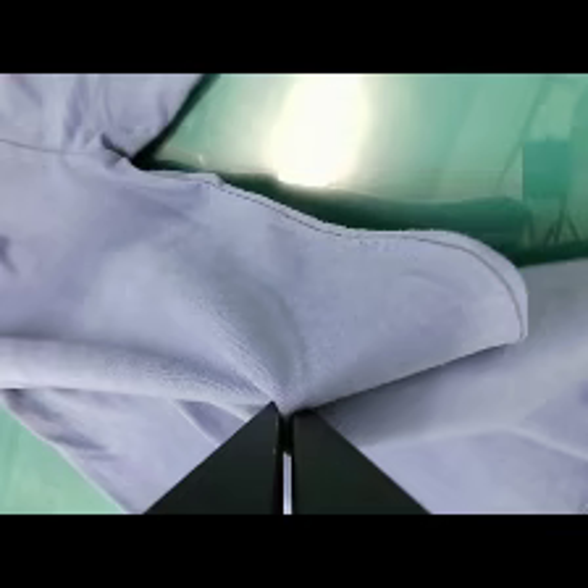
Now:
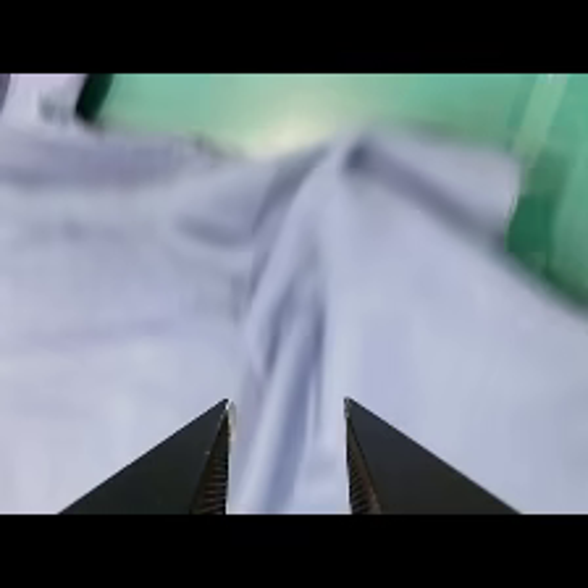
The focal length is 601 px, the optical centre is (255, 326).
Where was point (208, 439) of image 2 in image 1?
on the gripper
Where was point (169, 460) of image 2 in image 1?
on the gripper
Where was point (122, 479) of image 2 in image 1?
on the gripper
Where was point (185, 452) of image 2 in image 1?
on the gripper
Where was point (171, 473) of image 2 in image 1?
on the gripper
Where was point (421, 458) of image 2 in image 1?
on the gripper
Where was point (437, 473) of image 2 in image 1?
on the gripper
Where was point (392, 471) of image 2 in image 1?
on the gripper
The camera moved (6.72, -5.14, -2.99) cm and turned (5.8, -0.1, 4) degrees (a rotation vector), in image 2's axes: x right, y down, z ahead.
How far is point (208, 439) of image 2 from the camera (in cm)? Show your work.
Match in image 1: it moves with the camera, so can't triangulate
Depth by eye ≈ 13.9 cm
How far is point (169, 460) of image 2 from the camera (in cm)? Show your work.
Match in image 1: it moves with the camera, so can't triangulate
Depth by eye ≈ 12.7 cm
